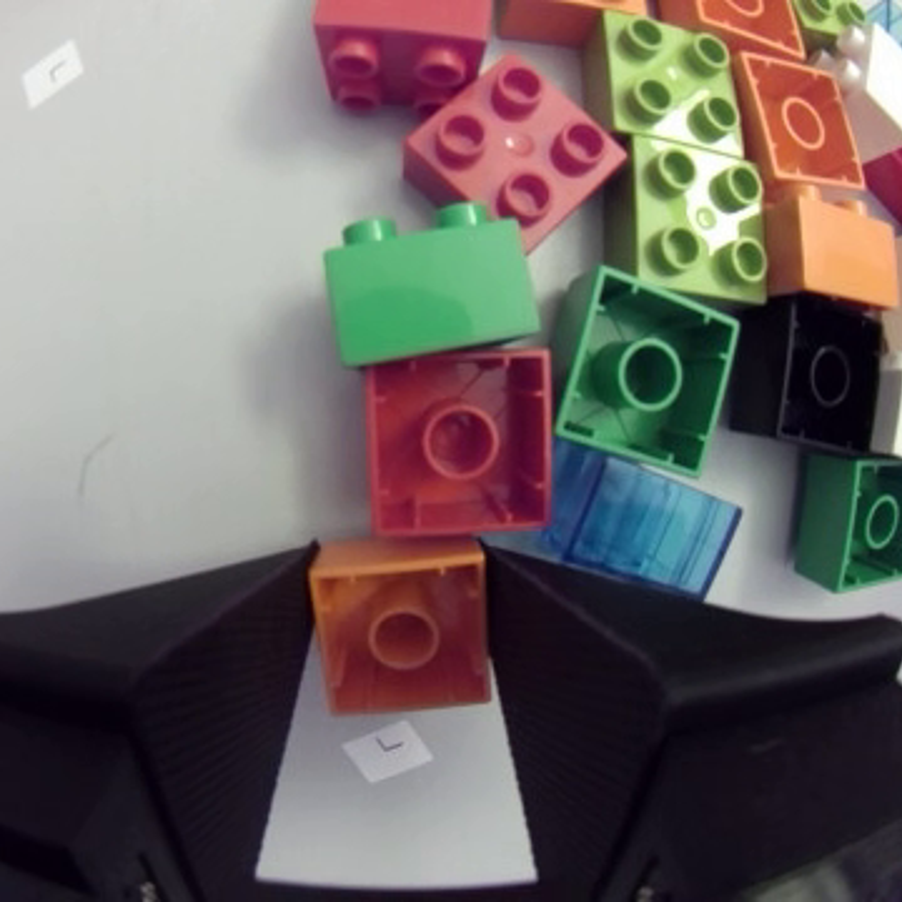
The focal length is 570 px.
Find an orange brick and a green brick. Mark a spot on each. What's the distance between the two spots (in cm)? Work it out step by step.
Orange brick: pixel (830, 246), depth ≈ 8.5 cm
Green brick: pixel (429, 289), depth ≈ 8.5 cm
Offset in the image plane ≈ 8.2 cm
Depth offset = 8.5 - 8.5 = 0.0 cm
Distance = √(offset in the image plane² + depth offset²) = √(8.2² + 0.0²) = 8.2 cm
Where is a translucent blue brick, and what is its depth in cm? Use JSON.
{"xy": [640, 527], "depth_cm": 9.2}
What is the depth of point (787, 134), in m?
0.094
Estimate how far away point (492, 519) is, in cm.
9.5
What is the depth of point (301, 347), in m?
0.118
